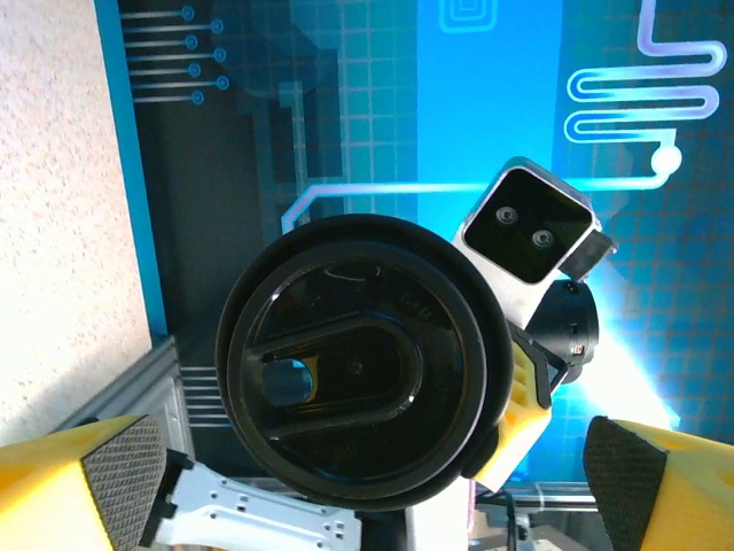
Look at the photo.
Which object has the greater depth, the spot at (296,93) or the spot at (68,509)?
Options: the spot at (296,93) | the spot at (68,509)
the spot at (296,93)

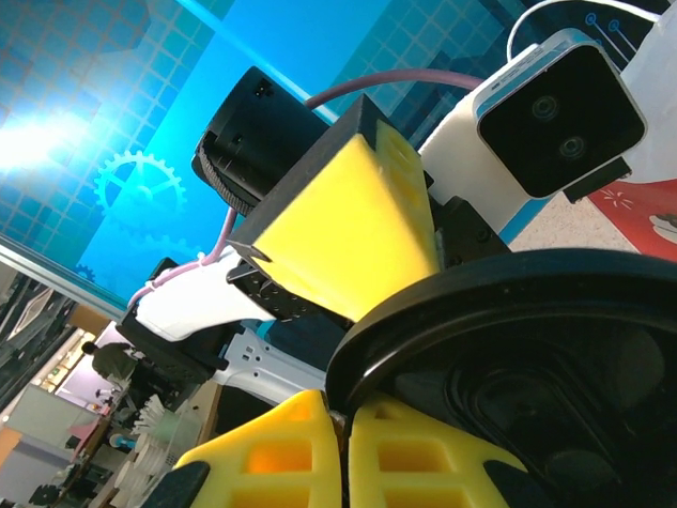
Which object has the greater depth, the spot at (337,127) or the spot at (220,43)?
Options: the spot at (220,43) | the spot at (337,127)
the spot at (220,43)

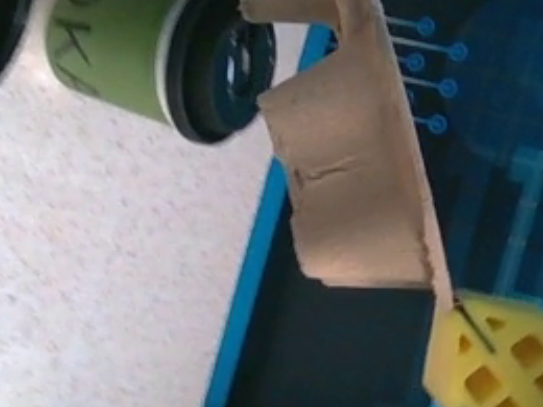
Which object has the greater depth, the spot at (161,318) or the spot at (287,274)?
Options: the spot at (287,274) | the spot at (161,318)
the spot at (287,274)

